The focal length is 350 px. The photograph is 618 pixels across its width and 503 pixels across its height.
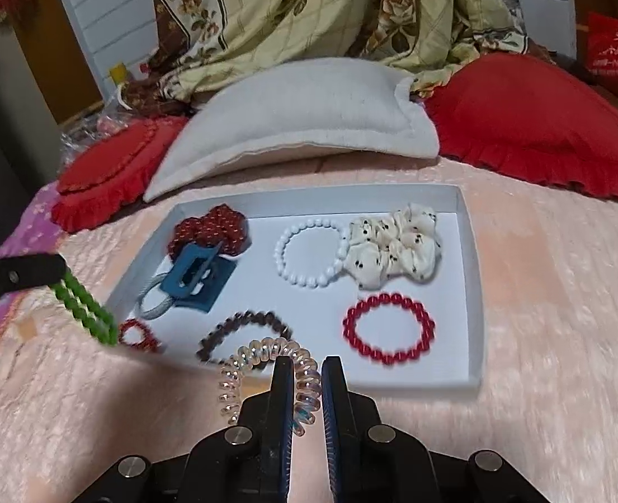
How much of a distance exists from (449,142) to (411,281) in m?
0.24

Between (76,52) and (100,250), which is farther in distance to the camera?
(76,52)

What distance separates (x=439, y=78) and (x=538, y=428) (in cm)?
83.2

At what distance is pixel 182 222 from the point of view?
387 millimetres

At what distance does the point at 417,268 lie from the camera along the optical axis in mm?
256

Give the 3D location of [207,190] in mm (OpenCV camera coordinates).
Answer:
(-145, -89, 476)

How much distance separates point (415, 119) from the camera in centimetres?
38.3

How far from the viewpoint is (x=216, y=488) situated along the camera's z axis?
0.06 meters

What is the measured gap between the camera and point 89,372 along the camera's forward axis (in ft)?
0.91

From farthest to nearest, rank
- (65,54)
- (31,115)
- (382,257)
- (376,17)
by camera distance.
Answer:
(31,115)
(65,54)
(376,17)
(382,257)

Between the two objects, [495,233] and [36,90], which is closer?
[495,233]

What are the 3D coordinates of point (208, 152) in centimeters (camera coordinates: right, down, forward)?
(-13.9, -14.0, 45.4)

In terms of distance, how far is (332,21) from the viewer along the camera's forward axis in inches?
26.85

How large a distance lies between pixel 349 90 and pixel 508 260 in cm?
28.5

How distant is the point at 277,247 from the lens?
0.34 meters

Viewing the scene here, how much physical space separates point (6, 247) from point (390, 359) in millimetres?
913

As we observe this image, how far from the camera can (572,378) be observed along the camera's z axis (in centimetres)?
17.6
